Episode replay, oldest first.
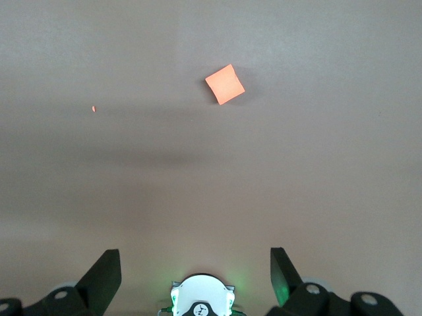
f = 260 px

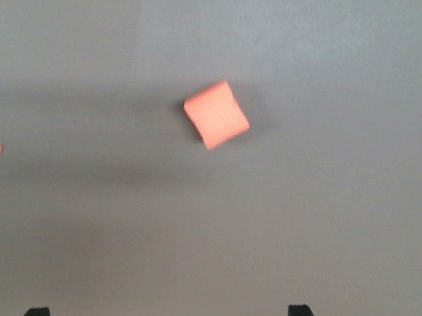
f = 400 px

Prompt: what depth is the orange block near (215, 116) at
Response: 52.5cm

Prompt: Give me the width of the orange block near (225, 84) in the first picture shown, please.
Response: 6.4cm

